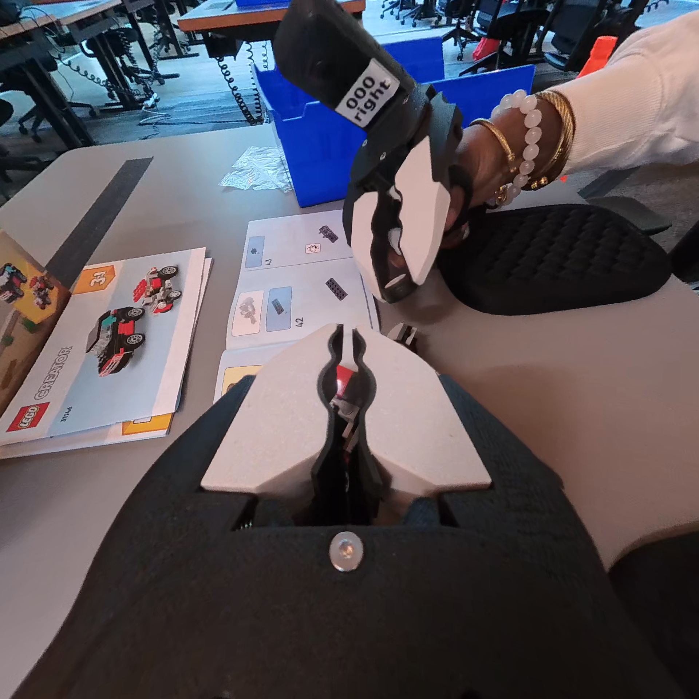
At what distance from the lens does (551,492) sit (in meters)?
0.06

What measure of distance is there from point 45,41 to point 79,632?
3.15 m

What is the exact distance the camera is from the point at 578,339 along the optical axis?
0.731 ft

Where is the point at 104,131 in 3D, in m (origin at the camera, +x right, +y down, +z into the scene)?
(-2.279, -2.022, 2.726)

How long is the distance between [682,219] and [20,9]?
12.150ft

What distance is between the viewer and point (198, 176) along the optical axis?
1.442 feet

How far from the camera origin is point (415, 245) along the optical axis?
0.17 m

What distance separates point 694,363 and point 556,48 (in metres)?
2.75

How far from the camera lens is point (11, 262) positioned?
237 millimetres

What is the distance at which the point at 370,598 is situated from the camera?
44 mm

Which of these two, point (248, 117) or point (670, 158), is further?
point (248, 117)

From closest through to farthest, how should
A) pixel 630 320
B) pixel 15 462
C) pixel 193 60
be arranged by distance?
pixel 15 462 < pixel 630 320 < pixel 193 60

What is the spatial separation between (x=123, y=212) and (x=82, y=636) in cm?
48.8

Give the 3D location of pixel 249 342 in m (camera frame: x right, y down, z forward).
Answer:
(-0.082, -0.006, 0.241)

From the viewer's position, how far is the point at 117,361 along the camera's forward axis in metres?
0.24

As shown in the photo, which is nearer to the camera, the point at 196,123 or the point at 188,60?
the point at 196,123

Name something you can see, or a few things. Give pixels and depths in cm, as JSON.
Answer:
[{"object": "pale floor", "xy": [181, 94], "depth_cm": 328.2}, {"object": "grey table", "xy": [151, 196], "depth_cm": 41.2}]

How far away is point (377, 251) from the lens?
0.630ft
